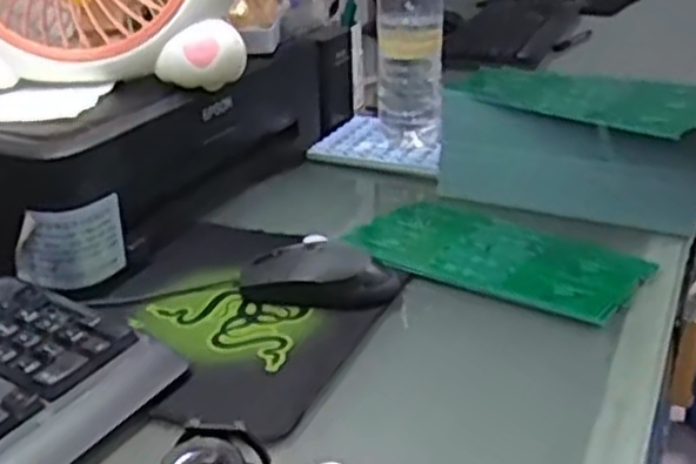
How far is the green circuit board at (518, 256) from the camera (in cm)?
68.2
